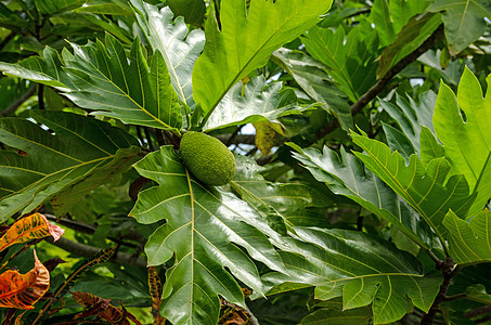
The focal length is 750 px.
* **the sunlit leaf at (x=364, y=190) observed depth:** 1.68 m.
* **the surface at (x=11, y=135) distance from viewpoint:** 1.52 m.
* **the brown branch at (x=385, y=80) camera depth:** 2.00 m.
